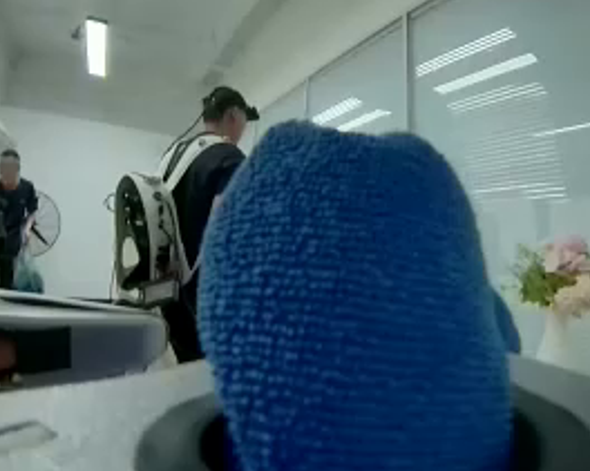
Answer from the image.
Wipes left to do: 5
Input: Could you estimate how far the spot at pixel x=381, y=106 is from the camera? In meters, please. No need to be exact. Tell me briefly.
Output: Maybe 1.8m.
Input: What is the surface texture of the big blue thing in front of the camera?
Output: Fuzzy, with small bumpy loops in rows
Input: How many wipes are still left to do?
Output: 5 wipes
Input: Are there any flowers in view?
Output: Yes, on the right
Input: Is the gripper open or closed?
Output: I can't tell, because the blue fabric in front of the camera hides most of the gripper.
